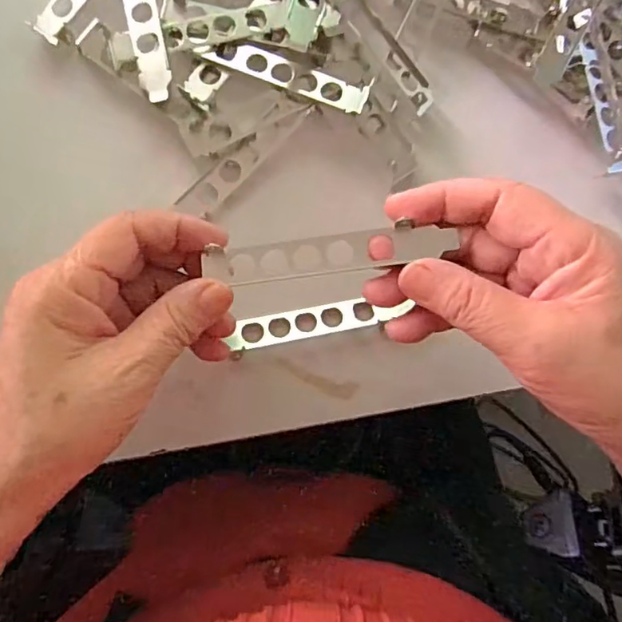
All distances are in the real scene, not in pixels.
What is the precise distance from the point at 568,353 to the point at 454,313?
4.6 centimetres

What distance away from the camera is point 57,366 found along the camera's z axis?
0.731ft

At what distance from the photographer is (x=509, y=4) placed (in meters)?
0.354

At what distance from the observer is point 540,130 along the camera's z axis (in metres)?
0.360

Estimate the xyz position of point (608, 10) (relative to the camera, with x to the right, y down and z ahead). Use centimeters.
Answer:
(19.5, -19.7, 35.6)

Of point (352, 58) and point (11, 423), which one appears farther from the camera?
point (352, 58)

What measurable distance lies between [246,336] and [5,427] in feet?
0.443

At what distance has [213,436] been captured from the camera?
32.7 cm

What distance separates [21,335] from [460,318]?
0.177 metres

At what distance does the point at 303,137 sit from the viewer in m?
0.336

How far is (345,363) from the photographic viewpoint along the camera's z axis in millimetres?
336

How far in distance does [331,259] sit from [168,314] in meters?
0.078

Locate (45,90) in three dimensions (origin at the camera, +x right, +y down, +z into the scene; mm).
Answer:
(-156, -130, 321)

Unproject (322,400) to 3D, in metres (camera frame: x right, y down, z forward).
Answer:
(0.006, 0.051, 0.335)

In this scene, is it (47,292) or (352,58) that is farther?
(352,58)

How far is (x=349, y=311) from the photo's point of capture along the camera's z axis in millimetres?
332

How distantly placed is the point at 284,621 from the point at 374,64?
11.63 inches

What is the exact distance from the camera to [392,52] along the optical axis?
1.092 feet

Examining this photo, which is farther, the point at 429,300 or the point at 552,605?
the point at 552,605

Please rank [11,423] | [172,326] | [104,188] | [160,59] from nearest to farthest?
1. [11,423]
2. [172,326]
3. [160,59]
4. [104,188]

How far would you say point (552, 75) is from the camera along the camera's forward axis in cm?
35.1

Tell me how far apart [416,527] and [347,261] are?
7.88 inches

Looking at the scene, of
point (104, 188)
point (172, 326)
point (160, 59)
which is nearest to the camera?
point (172, 326)
